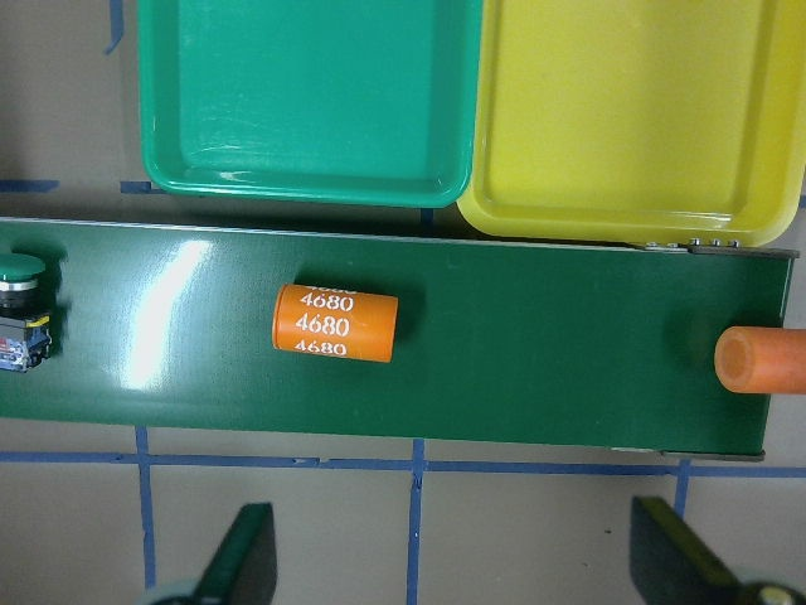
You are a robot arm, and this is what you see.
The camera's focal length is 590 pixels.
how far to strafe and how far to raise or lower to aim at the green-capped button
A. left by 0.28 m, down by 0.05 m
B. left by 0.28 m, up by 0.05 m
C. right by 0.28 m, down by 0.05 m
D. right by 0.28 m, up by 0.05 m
B. left by 0.28 m, up by 0.05 m
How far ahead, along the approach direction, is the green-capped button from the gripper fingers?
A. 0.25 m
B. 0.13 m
A. 0.25 m
